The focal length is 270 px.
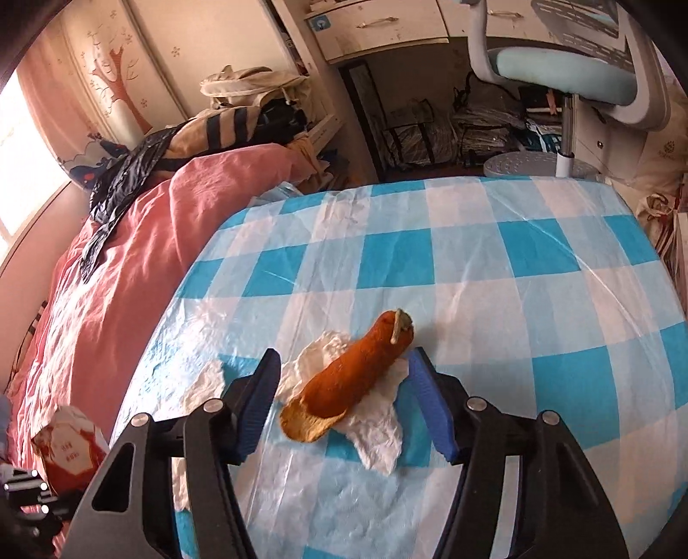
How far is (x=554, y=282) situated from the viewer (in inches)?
5.27

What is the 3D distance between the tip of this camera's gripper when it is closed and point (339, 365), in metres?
0.006

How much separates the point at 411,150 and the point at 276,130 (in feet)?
2.256

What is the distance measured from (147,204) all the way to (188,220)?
0.171 meters

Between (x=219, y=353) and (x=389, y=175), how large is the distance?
1.135 m

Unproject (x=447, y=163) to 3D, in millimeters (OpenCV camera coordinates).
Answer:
(466, -566, 1027)

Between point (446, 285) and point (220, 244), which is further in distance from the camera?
point (220, 244)

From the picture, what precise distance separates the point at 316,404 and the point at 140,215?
0.499 m

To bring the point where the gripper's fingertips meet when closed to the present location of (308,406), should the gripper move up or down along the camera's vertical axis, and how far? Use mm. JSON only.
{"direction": "down", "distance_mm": 23}

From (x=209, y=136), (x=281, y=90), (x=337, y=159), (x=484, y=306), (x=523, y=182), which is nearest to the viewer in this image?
(x=484, y=306)

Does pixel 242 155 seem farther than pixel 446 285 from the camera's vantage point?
Yes

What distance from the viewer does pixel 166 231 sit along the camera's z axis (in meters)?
0.340

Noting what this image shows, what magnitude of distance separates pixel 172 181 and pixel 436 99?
1.256 m

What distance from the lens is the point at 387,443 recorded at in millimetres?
116

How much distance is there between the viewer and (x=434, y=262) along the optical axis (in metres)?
0.180

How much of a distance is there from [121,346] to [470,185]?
0.428 meters

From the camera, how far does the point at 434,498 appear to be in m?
0.091

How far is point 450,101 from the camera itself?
100.0 centimetres

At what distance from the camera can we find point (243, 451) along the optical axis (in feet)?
0.213

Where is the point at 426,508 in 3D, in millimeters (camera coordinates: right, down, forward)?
(39, 103, 89)

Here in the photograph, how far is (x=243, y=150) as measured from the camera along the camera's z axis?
0.427 metres

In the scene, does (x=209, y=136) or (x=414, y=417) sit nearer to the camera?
(x=414, y=417)

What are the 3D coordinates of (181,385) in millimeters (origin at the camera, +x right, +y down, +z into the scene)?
(-139, 83, 185)

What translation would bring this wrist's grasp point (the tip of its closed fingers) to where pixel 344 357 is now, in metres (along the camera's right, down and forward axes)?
(-0.001, -0.001, 0.008)

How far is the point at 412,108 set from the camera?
1049 millimetres

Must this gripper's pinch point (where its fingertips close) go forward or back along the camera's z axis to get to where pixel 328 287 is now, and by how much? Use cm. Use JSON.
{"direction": "forward", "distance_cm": 7.0}

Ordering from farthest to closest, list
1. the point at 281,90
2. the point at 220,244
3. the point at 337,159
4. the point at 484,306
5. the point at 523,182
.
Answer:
1. the point at 337,159
2. the point at 281,90
3. the point at 220,244
4. the point at 523,182
5. the point at 484,306
